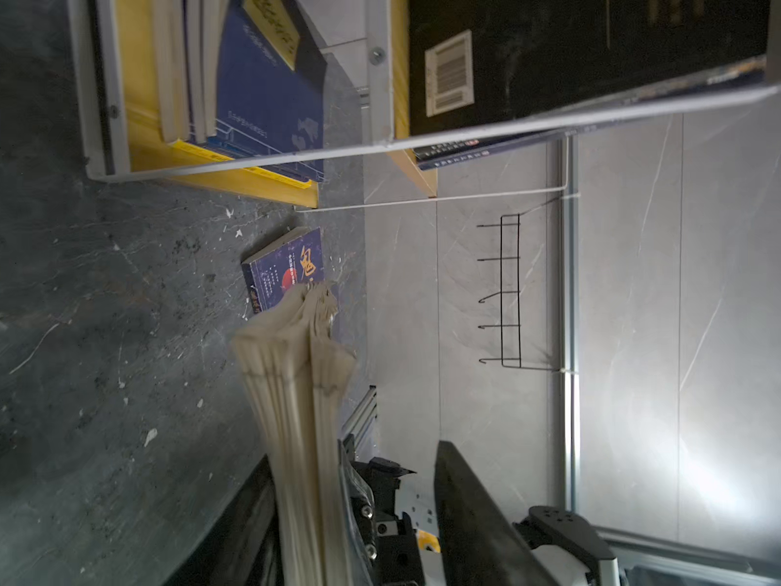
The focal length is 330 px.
**Out of reach or not: with a 80cm straight-line reach from the fingertips, is the navy book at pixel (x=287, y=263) out of reach?**
no

**State whether the fingertips appear to the right or left of the barcode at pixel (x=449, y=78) in the image.**
left

**On the image's horizontal axis, does the barcode fall left or right of the yellow title label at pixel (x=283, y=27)?**
right

